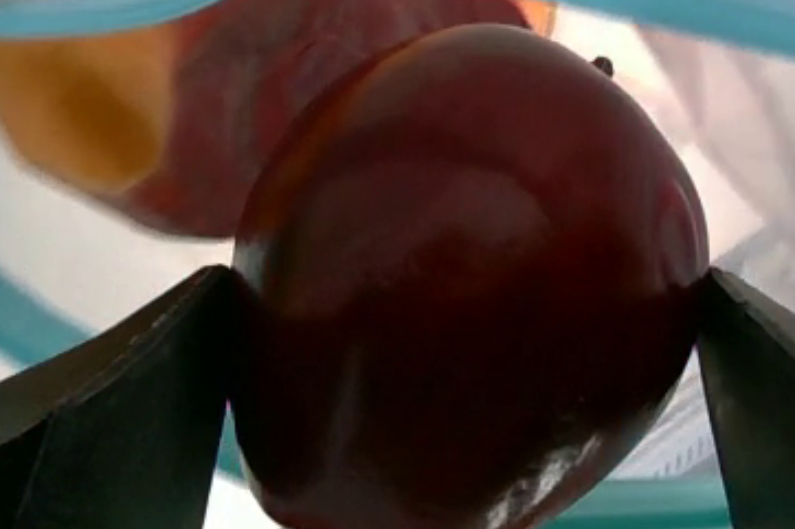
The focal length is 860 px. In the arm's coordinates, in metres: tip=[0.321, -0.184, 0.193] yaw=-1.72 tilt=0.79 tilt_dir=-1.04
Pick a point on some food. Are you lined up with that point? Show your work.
Food: pixel (473, 257)
Going straight down, the gripper lands at: (473, 283)
Offset right in the picture ≈ -0.023 m
Offset up in the picture ≈ 0.025 m
Picture right, in the arm's axes = (cos(yaw), sin(yaw)) = (cos(-1.72), sin(-1.72)) = (-0.149, -0.989)
Picture up, in the arm's axes = (-sin(yaw), cos(yaw)) = (0.989, -0.149)
Move = offset right × picture right + offset up × picture up = -0.023 × (-0.149, -0.989) + 0.025 × (0.989, -0.149) = (0.028, 0.019) m
Target = tip + move = (0.321, -0.184) + (0.028, 0.019) = (0.349, -0.165) m
Distance to move = √(0.028² + 0.019²) = 0.034 m
Lined up (within 0.02 m)? 0.034 ≥ 0.02, so no
